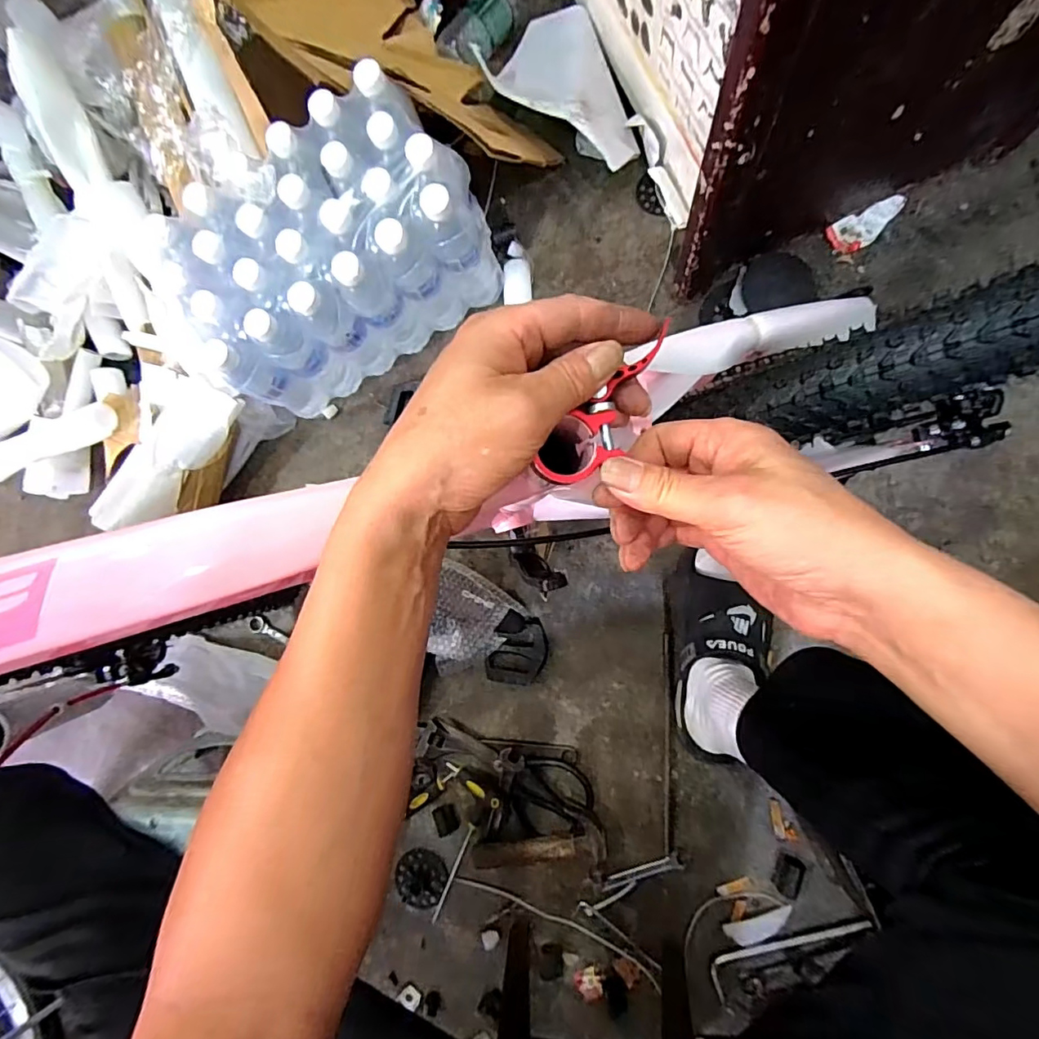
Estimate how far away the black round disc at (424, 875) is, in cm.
72.7
